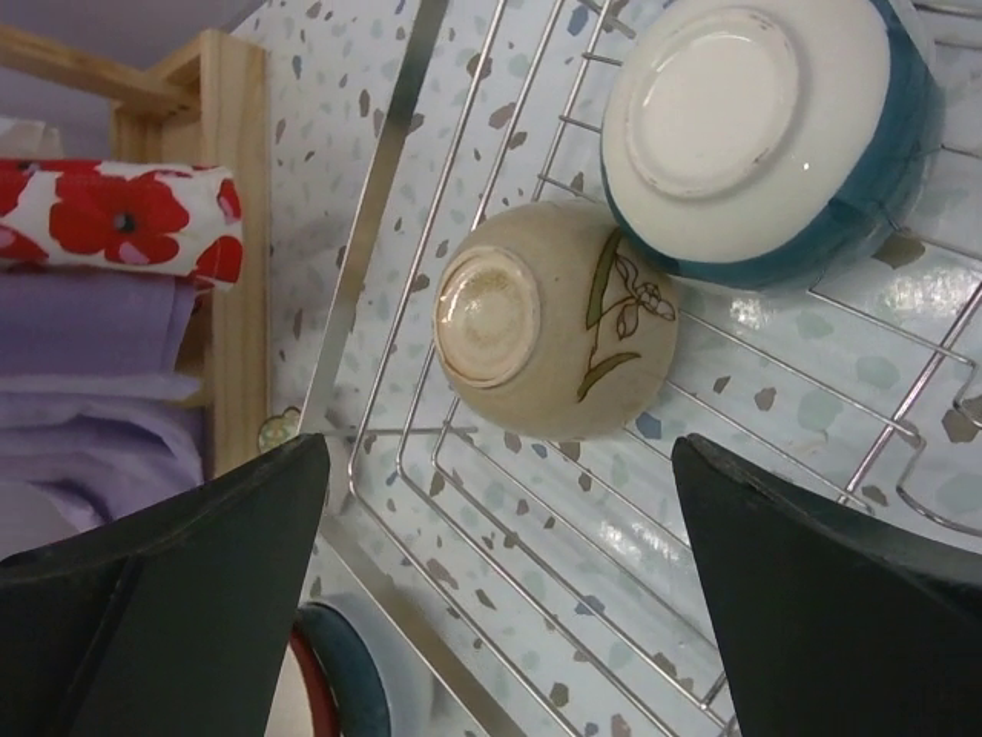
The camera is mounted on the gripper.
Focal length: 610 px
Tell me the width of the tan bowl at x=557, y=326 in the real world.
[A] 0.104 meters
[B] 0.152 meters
A

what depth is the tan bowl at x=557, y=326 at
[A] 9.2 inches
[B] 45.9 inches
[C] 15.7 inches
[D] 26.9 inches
A

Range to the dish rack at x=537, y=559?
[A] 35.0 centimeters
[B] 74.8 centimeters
A

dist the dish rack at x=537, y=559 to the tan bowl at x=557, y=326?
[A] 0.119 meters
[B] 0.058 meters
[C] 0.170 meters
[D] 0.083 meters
C

